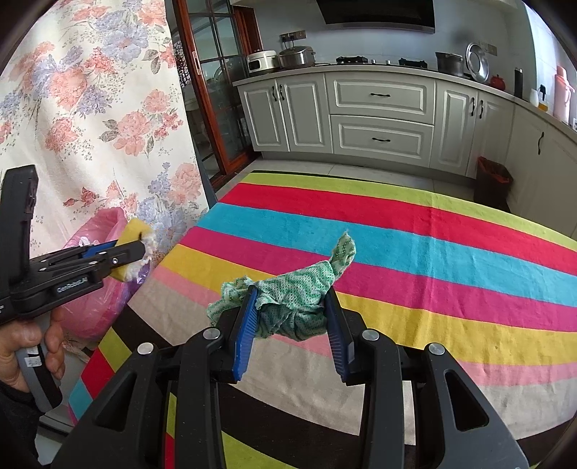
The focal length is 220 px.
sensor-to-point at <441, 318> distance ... 17.3 cm
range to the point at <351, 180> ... 36.9 cm
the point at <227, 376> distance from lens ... 6.4 cm
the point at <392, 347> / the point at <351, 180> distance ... 34.1 cm
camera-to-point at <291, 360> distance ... 17.9 cm
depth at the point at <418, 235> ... 25.6 cm
